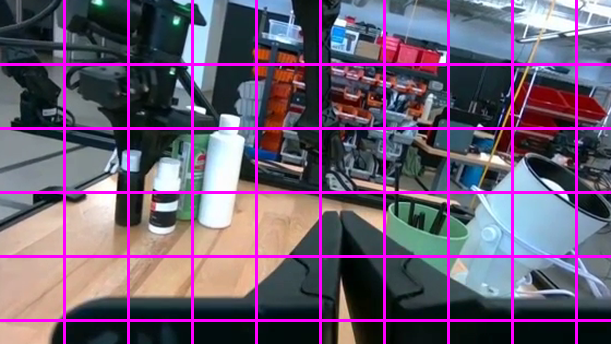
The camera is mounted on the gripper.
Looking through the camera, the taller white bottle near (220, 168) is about 490 millimeters away.
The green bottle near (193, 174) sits 488 millimeters from the camera.
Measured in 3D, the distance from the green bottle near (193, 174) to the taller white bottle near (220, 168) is 38 millimeters.
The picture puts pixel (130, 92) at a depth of 373 millimeters.
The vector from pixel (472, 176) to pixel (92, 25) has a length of 4023 millimeters.
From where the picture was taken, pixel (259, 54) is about 2577 millimeters away.
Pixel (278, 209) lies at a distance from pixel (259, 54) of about 2171 millimeters.
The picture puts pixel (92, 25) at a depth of 350 millimeters.
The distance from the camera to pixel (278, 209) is 636 millimeters.
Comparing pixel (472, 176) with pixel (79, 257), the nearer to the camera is pixel (79, 257).
